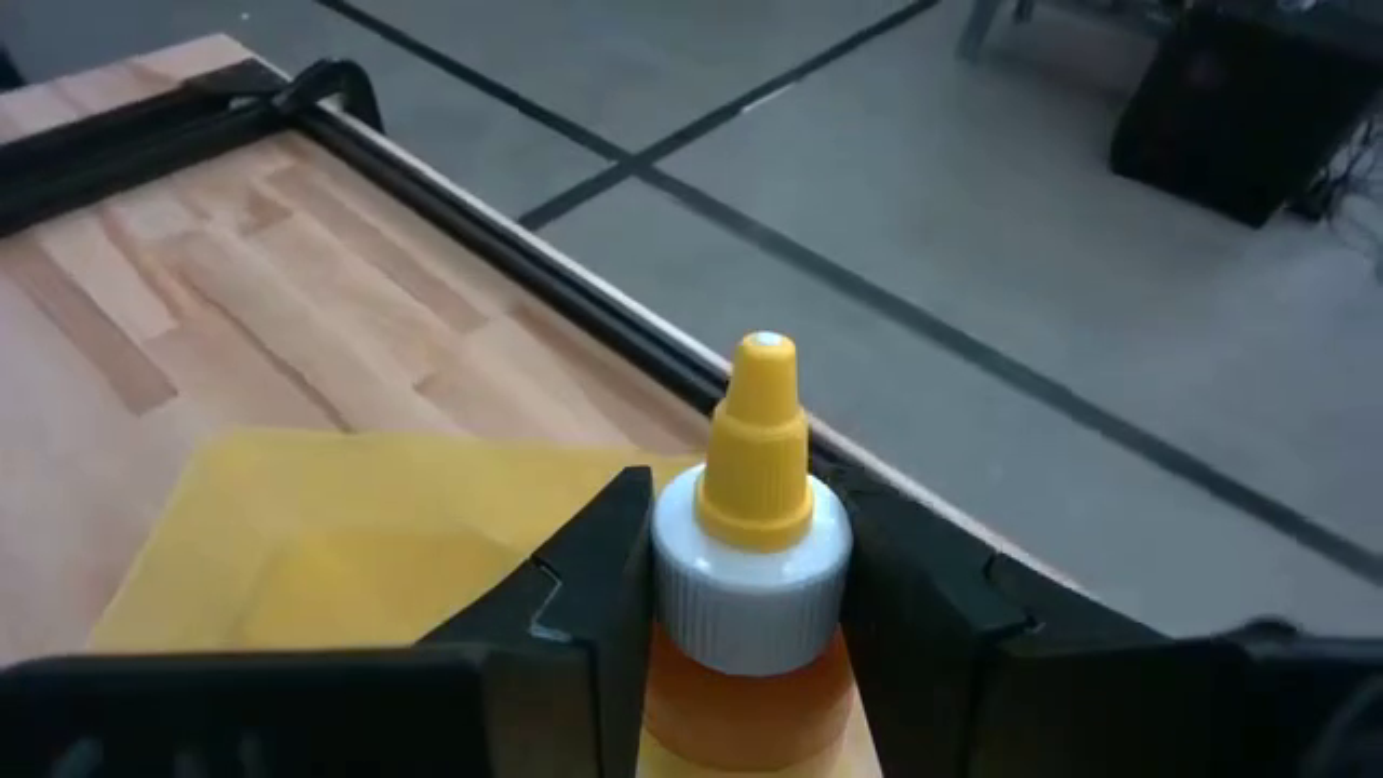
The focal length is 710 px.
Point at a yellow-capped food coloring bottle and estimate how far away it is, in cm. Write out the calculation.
Position in the image: (757, 463)
Opposite edges: (655, 551), (850, 551)
Size in pixels = 850 - 655 = 195 px
Real size: about 2.5 cm
Depth = focal length * real size / size in pixels = 710 * 2.5 / 195 = 9.1 cm
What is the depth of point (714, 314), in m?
1.703
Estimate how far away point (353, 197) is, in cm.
50.4
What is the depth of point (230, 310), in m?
0.425
